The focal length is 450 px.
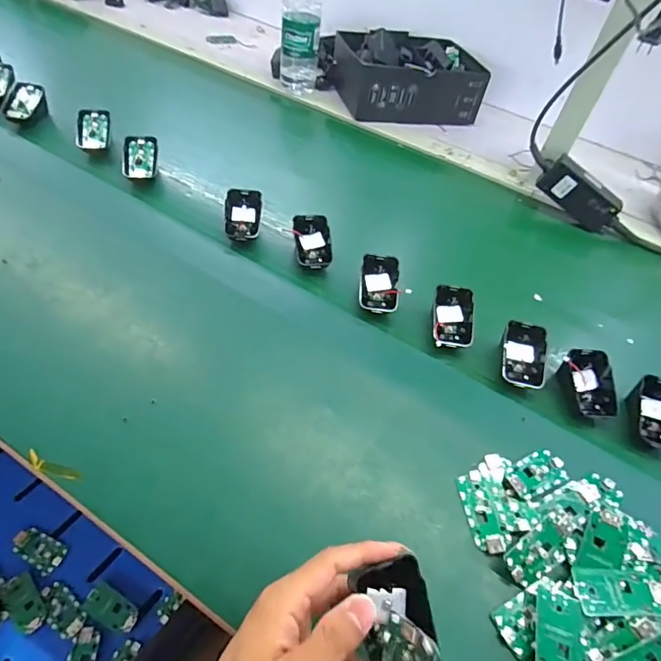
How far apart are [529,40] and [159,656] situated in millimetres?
1158

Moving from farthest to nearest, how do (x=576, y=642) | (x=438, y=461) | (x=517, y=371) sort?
1. (x=517, y=371)
2. (x=438, y=461)
3. (x=576, y=642)

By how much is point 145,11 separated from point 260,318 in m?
0.983

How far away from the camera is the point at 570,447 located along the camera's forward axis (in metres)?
0.425

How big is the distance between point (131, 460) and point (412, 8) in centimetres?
100.9

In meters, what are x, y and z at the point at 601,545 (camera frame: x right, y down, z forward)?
(0.215, 0.171, 0.357)

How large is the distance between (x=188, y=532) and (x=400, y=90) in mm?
746

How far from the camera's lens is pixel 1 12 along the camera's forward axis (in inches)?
44.55

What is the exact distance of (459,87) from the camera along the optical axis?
2.581ft

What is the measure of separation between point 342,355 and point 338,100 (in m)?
0.594

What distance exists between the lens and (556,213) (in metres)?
0.714

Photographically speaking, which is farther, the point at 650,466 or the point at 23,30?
the point at 23,30

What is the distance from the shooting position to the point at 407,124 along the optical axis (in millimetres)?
821

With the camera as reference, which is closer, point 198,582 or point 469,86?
point 198,582

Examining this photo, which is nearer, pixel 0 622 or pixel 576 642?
pixel 576 642

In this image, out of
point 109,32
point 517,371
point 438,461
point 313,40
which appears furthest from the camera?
point 109,32

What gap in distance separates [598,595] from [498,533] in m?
0.077

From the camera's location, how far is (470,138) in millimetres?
824

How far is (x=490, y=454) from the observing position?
0.406 m

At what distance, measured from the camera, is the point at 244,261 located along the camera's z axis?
0.551 meters

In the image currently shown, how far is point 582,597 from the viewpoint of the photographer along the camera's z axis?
33.2 centimetres

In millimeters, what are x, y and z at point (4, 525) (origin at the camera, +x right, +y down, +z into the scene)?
(-391, 235, 540)

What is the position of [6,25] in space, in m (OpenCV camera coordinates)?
(-0.825, -0.776, 1.144)
